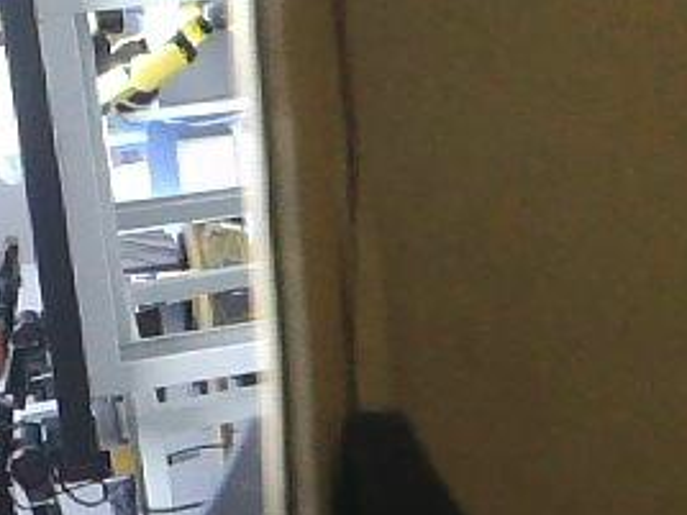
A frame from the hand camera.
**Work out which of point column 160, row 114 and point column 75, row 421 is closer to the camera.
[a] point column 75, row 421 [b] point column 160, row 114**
a

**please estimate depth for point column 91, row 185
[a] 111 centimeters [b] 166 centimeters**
b

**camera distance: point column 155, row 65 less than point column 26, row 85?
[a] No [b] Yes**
a

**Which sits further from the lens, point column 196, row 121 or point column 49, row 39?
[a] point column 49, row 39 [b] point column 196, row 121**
b

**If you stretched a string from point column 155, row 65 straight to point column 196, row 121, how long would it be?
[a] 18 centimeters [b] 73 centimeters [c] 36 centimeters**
c

